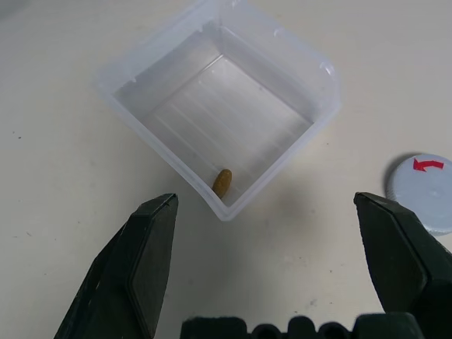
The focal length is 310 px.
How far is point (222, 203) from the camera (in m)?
0.184
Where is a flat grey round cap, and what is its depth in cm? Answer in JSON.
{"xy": [432, 193], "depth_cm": 18.4}
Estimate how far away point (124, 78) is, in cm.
18.2
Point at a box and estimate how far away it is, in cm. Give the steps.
Location: (220, 117)
Edges: (164, 26), (290, 157)
Apparent size = √((290 − 164)² + (157 − 26)²) = 182 px
Physical size ≈ 11.2 cm
Depth = focal length × physical size / apparent size = 310 × 11.2 / 182 = 19.1 cm
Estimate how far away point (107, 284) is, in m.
0.074
